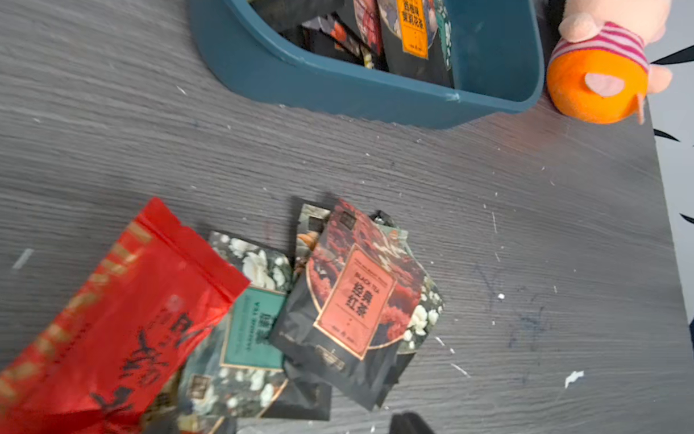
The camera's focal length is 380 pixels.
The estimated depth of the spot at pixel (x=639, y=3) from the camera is 16.3 in.
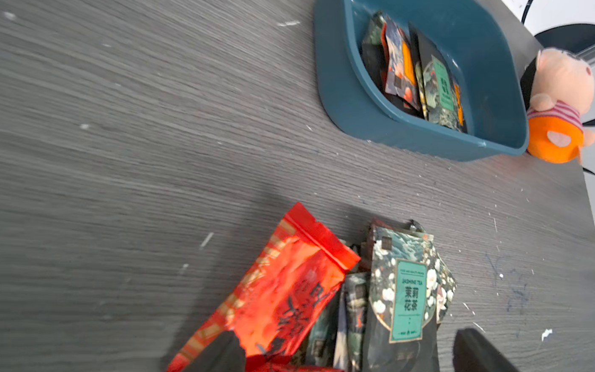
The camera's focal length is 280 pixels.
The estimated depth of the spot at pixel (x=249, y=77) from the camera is 8.4 in.
